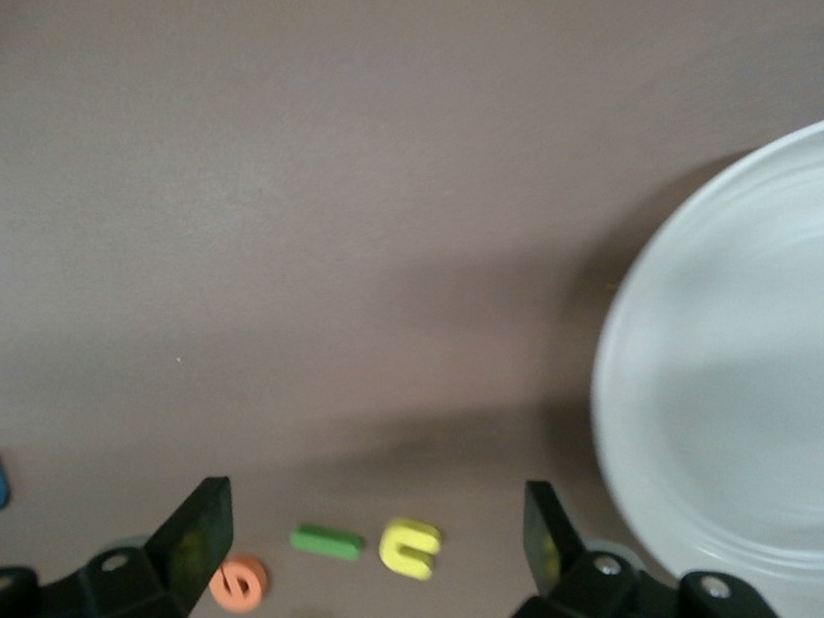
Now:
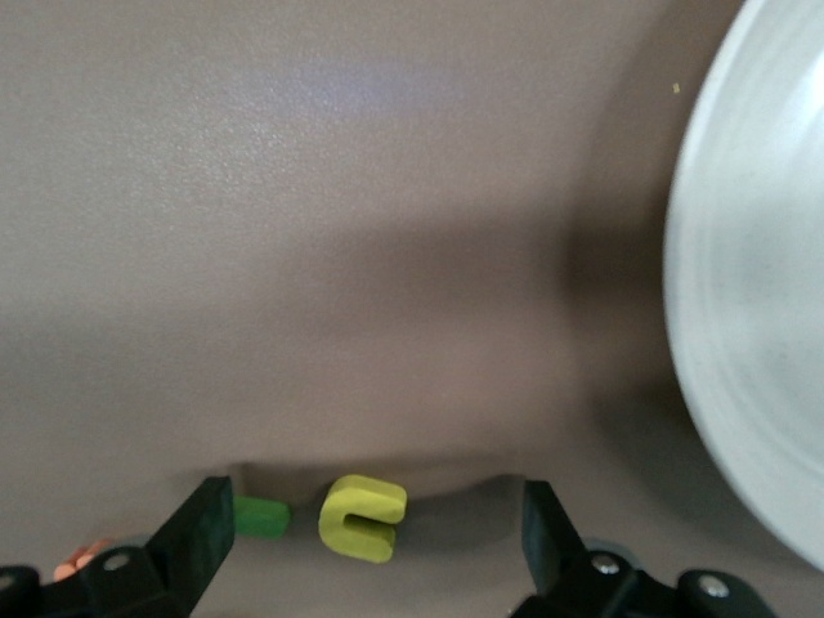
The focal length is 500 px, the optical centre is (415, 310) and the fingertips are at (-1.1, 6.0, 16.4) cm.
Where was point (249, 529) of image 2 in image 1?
[332, 552]
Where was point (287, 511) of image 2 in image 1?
[359, 541]
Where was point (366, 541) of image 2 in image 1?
[413, 564]
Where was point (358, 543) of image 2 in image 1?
[408, 566]
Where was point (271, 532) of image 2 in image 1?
[348, 555]
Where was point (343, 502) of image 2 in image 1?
[395, 535]
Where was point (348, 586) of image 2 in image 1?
[400, 595]
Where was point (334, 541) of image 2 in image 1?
[391, 563]
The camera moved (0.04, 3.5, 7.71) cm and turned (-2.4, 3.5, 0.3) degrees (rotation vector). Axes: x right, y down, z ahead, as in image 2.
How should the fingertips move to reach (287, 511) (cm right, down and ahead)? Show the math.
Same point in image 1: (359, 541)
Lens distortion: small
Without the rotation = (359, 541) rotated by (2.4, -3.5, -0.3) degrees = (330, 518)
Disparity in x = 330 - 287 = 43 px
Pixels from centre = 330 - 415 = -85 px
Depth = (focal length * move right - pixels from centre * move ahead) / disparity = (500 * 0.04 - (-85) * 7.71) / 43 = (20 - (-655.35)) / 43 = 675.35 / 43 = 15.7 cm
Right of the camera = (x - centre x) * depth / focal length = (287 - 415) * 15.7 / 500 = -4.0 cm
Down from the camera = (y - centre y) * depth / focal length = (511 - 310) * 15.7 / 500 = 6.3 cm
Offset = (right, down, depth) - fingertips = (-4.0, 6.3, 15.7) - (-1.1, 6.0, 16.4) = (-2.9, 0.3, -0.7) cm
Between the fingers? maybe
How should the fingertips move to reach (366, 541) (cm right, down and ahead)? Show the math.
Same point in image 1: (413, 564)
Lens distortion: small
Without the rotation = (413, 564) rotated by (2.4, -3.5, -0.3) degrees = (384, 539)
Disparity in x = 384 - 366 = 18 px
Pixels from centre = 384 - 415 = -31 px
Depth = (focal length * move right - pixels from centre * move ahead) / disparity = (500 * 0.04 - (-31) * 7.71) / 18 = (20 - (-239.01)) / 18 = 259.01 / 18 = 14.4 cm
Right of the camera = (x - centre x) * depth / focal length = (366 - 415) * 14.4 / 500 = -1.4 cm
Down from the camera = (y - centre y) * depth / focal length = (541 - 310) * 14.4 / 500 = 6.7 cm
Offset = (right, down, depth) - fingertips = (-1.4, 6.7, 14.4) - (-1.1, 6.0, 16.4) = (-0.3, 0.7, -2.0) cm
Between the fingers? yes
